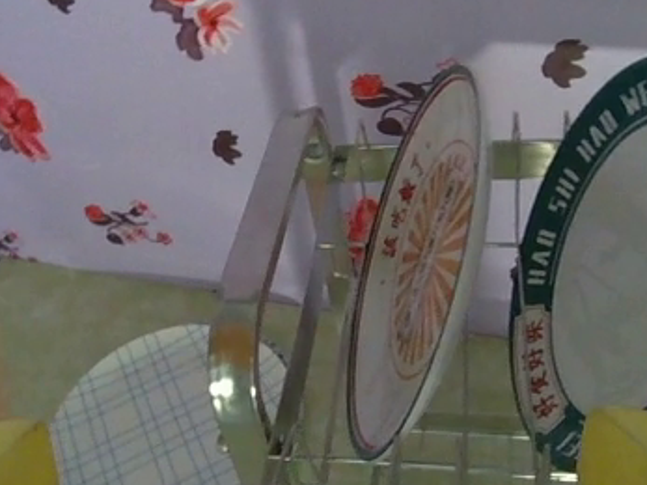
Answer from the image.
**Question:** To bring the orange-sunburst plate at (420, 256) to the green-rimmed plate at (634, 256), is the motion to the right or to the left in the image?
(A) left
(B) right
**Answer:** (B)

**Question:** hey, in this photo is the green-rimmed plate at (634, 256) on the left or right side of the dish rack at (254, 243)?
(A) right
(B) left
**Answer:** (A)

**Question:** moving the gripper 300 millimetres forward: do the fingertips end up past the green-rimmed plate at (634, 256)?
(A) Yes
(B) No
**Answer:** (A)

